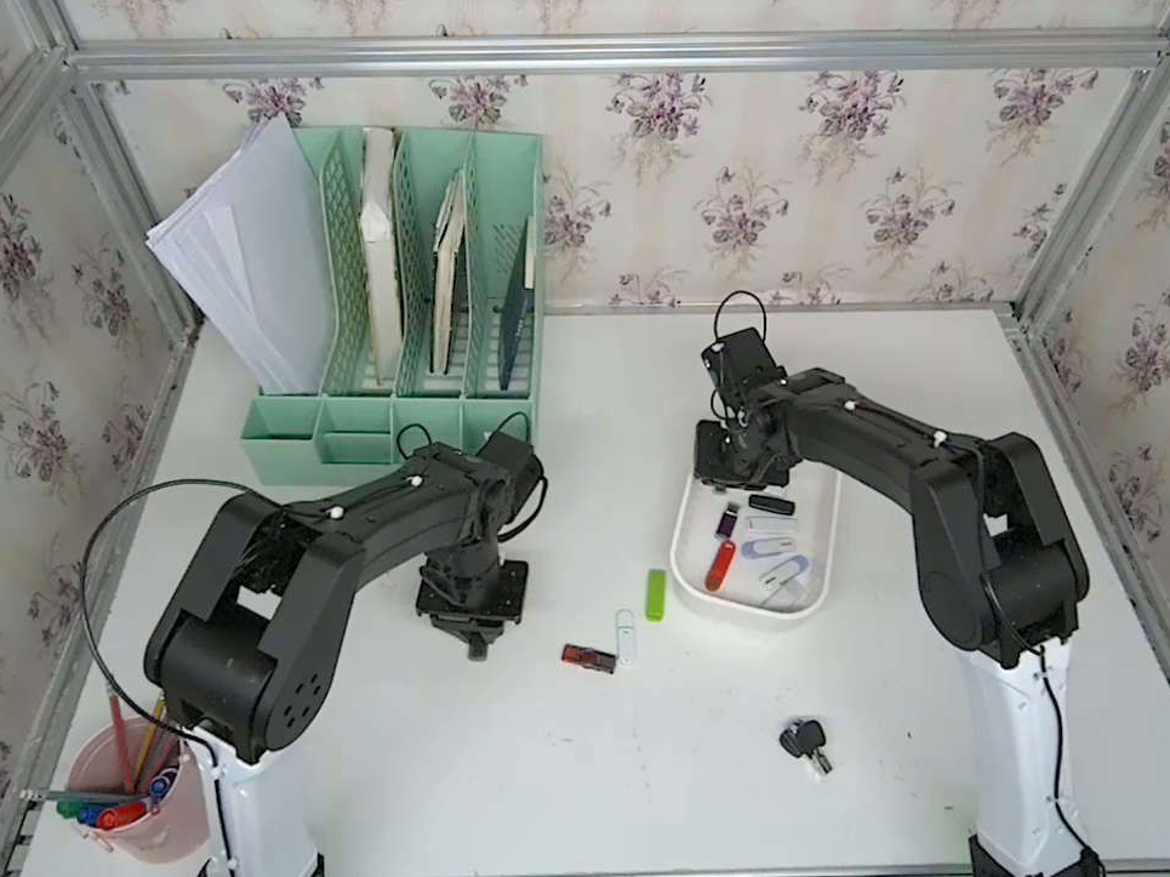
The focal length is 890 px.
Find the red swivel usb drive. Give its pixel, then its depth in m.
(598, 660), 0.905 m
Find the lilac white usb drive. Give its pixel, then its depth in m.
(797, 568), 0.971 m
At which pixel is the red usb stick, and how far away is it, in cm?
(715, 576), 96.0 cm
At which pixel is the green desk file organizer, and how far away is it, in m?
(431, 268), 1.016 m
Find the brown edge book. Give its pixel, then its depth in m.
(447, 256), 0.999 m
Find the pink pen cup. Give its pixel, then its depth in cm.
(137, 791), 77.3 cm
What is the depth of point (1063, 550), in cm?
59.3
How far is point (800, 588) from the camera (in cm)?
96.2
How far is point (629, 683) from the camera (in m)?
0.907
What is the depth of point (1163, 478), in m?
1.032
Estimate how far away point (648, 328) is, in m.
1.261
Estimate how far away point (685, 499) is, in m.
0.959
